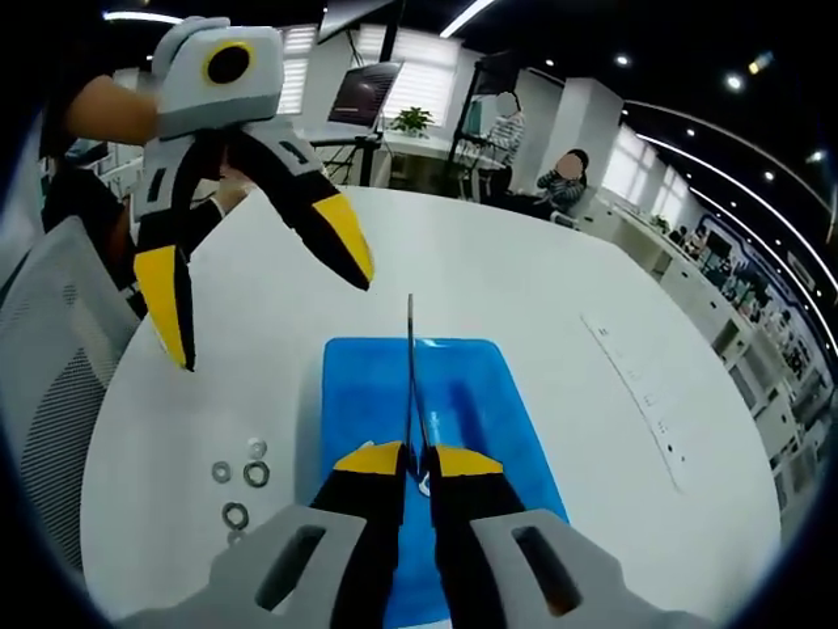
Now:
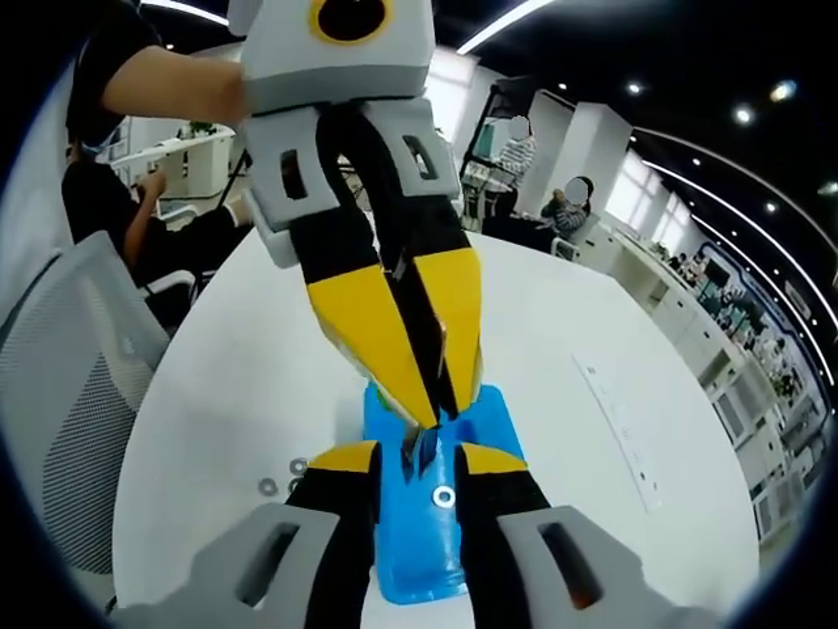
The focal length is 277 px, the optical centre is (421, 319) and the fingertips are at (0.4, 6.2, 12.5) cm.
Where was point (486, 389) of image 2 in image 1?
[481, 344]
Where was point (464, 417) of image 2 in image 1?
[454, 376]
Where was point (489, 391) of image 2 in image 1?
[484, 346]
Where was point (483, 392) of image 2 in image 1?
[477, 347]
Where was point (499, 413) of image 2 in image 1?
[499, 372]
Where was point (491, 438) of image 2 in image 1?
[493, 401]
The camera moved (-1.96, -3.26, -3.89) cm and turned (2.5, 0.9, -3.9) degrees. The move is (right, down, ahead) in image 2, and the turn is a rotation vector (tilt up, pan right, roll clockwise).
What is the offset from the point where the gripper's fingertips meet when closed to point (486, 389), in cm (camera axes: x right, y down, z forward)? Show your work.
Same point in image 1: (481, 344)
Lens distortion: too large to triangulate
Depth ≈ 24.2 cm
Right of the camera ≈ 6.0 cm
Down from the camera ≈ 6.4 cm
From the fingertips = (right, down, depth) − fingertips = (6.0, 6.4, 24.2) − (0.4, 6.2, 12.5) = (5.6, 0.2, 11.7) cm
Between the fingers? no
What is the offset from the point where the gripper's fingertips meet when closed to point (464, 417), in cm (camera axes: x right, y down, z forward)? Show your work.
Same point in image 1: (454, 376)
Lens distortion: too large to triangulate
Depth ≈ 26.3 cm
Right of the camera ≈ 4.3 cm
Down from the camera ≈ 9.8 cm
From the fingertips = (right, down, depth) − fingertips = (4.3, 9.8, 26.3) − (0.4, 6.2, 12.5) = (3.9, 3.6, 13.8) cm
Between the fingers? no
